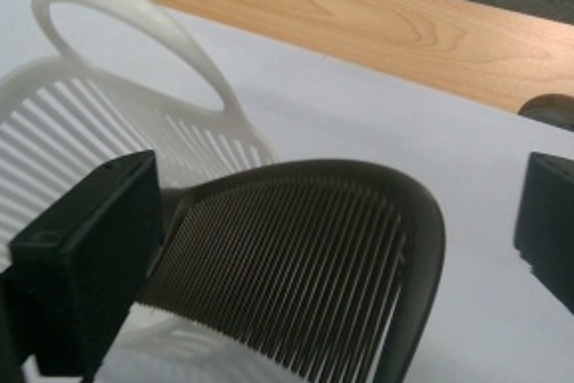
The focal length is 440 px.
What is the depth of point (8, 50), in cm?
33.8
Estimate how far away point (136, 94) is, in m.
0.18
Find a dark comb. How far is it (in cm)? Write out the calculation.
Location: (299, 262)
Opposite edges: (273, 357), (319, 162)
Size in pixels = √((319 − 273)² + (357 − 162)²) = 200 px
Actual size ≈ 4.9 cm
Distance from the camera = focal length × actual size / size in pixels = 440 × 4.9 / 200 = 10.8 cm
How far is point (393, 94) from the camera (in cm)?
26.4
